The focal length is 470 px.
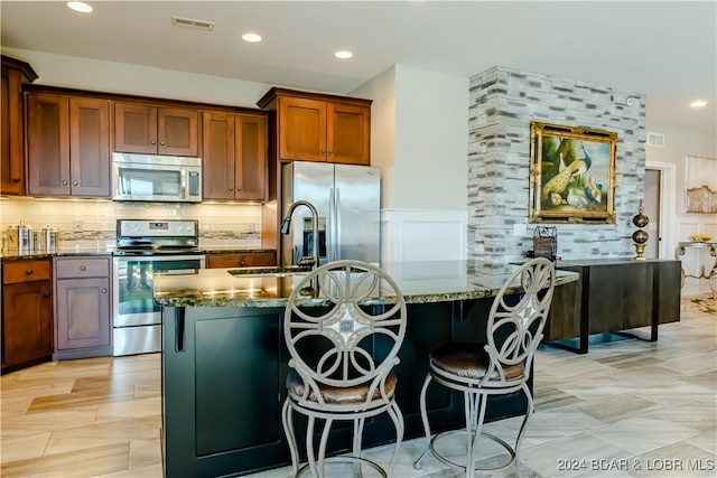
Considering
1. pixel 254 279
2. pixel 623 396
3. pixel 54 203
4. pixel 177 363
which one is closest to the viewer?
pixel 177 363

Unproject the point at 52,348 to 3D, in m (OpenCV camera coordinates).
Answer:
(-2.53, 0.90, 3.88)

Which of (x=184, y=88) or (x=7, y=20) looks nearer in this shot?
(x=7, y=20)

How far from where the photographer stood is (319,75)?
15.5 ft

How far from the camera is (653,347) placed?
450cm

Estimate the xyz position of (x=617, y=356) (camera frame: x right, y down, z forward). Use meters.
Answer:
(2.32, 1.05, 4.21)

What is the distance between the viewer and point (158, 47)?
4.01 m

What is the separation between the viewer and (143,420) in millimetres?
2754

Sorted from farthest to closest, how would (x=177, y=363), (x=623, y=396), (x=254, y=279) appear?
1. (x=623, y=396)
2. (x=254, y=279)
3. (x=177, y=363)

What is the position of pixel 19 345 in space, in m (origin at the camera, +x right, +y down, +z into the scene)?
(-2.60, 0.82, 3.61)

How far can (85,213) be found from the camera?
443cm

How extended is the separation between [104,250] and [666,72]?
5691 millimetres

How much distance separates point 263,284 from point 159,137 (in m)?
2.89

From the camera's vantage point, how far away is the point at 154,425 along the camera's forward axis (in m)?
2.68

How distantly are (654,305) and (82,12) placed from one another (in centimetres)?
553

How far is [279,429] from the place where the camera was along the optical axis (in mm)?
2211

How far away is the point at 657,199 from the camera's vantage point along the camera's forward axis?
745 centimetres

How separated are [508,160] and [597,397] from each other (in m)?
2.29

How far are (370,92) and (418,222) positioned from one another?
1.46 m

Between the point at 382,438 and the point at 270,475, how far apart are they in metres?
0.60

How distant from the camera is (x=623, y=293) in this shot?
14.5 ft

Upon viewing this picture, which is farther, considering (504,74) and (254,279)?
(504,74)
